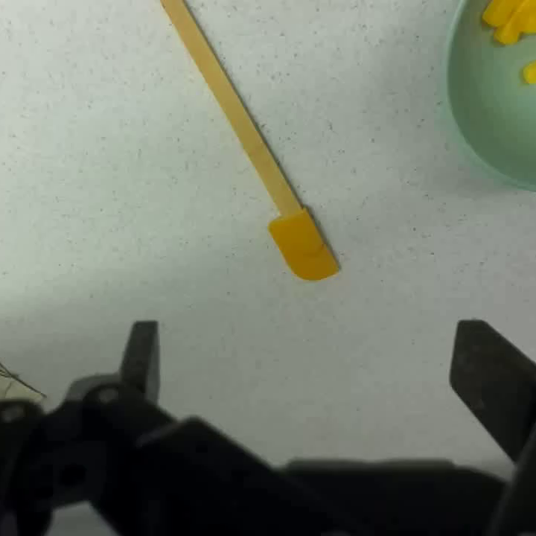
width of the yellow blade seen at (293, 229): 3 cm
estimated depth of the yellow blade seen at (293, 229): 45 cm
